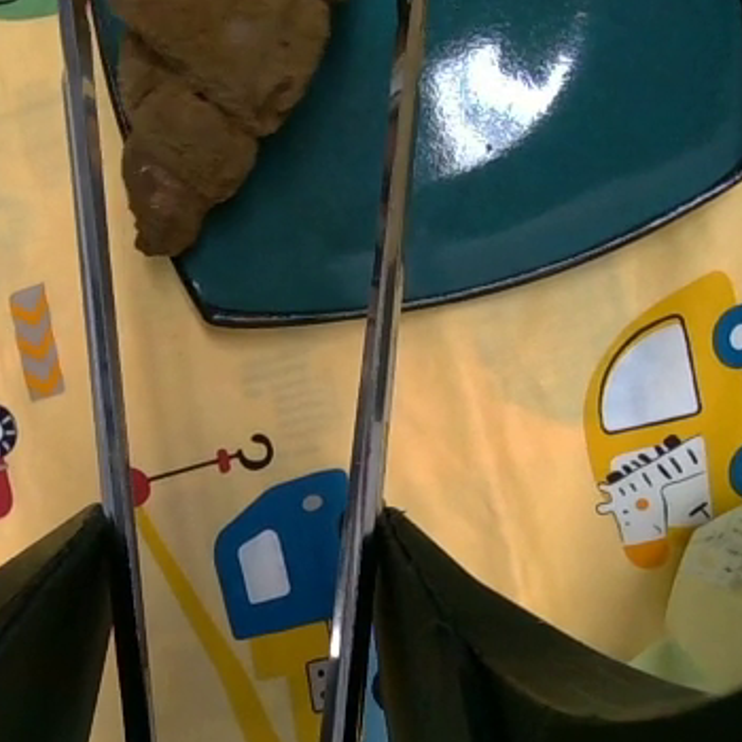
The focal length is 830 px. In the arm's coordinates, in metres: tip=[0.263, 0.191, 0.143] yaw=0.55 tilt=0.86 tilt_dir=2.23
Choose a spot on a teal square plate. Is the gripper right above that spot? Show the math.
Teal square plate: at (590, 109)
Spot straight below the gripper: (309, 471)
Offset right in the picture ~ 0.084 m
Offset up in the picture ~ 0.109 m
Picture right, in the arm's axes = (cos(yaw), sin(yaw)) = (cos(0.55), sin(0.55)) = (0.853, 0.523)
Picture up, in the arm's axes = (-sin(yaw), cos(yaw)) = (-0.523, 0.853)
Move = offset right * picture right + offset up * picture up = 0.084 * (0.853, 0.523) + 0.109 * (-0.523, 0.853) = (0.015, 0.137) m
New position = tip + move = (0.263, 0.191) + (0.015, 0.137) = (0.278, 0.328) m
Length of the move = sqrt(0.015**2 + 0.137**2) = 0.138 m
Lined up (within 0.02 m)? 0.138 >= 0.02, so no
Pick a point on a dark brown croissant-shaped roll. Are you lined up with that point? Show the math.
Dark brown croissant-shaped roll: at (223, 3)
Spot straight below the gripper: (309, 471)
Offset right in the picture ~ -0.019 m
Offset up in the picture ~ 0.130 m
Picture right, in the arm's axes = (cos(yaw), sin(yaw)) = (cos(0.55), sin(0.55)) = (0.853, 0.523)
Picture up, in the arm's axes = (-sin(yaw), cos(yaw)) = (-0.523, 0.853)
Move = offset right * picture right + offset up * picture up = -0.019 * (0.853, 0.523) + 0.130 * (-0.523, 0.853) = (-0.084, 0.101) m
New position = tip + move = (0.263, 0.191) + (-0.084, 0.101) = (0.179, 0.292) m
Length of the move = sqrt((-0.084)**2 + 0.101**2) = 0.131 m
Lined up (within 0.02 m)? 0.131 >= 0.02, so no
